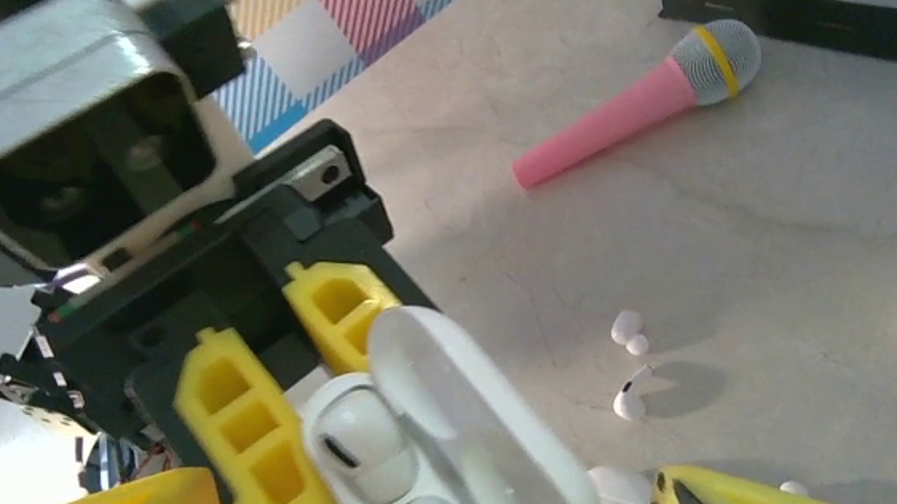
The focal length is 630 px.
In OpenGL-style texture coordinates with v = 0 at the bottom of the image, which has the smaller v, the loose earbud at [631, 401] or the pink toy microphone at [639, 102]?
Answer:
The loose earbud.
Which side of the photo is the pink toy microphone at [639, 102] on, right or left?
Answer:
Right.
